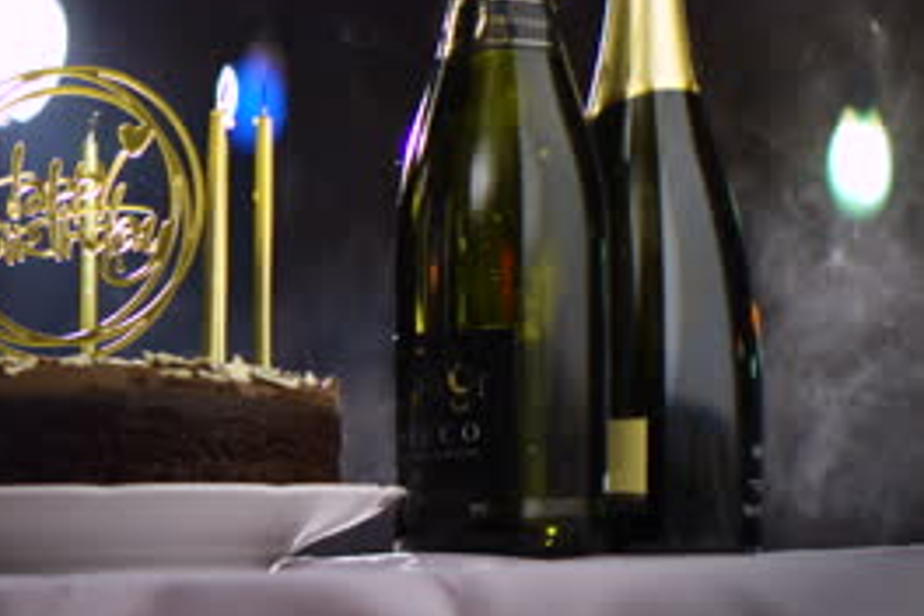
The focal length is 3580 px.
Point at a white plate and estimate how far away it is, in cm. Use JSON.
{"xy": [68, 526], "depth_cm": 124.2}
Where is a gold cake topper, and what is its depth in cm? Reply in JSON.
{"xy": [68, 208], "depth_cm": 145.7}
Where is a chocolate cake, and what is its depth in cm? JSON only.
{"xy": [61, 425], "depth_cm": 132.8}
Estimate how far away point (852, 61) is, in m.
1.814
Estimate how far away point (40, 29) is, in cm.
191.9
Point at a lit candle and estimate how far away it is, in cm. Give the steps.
Pixel: (218, 211)
Edge pixels: (215, 362), (225, 68)
Apparent size = √((225 - 215)² + (362 - 68)²) = 294 px
Actual size ≈ 11.7 cm
Distance = focal length × actual size / apparent size = 3580 × 11.7 / 294 = 142.5 cm
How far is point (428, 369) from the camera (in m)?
1.406
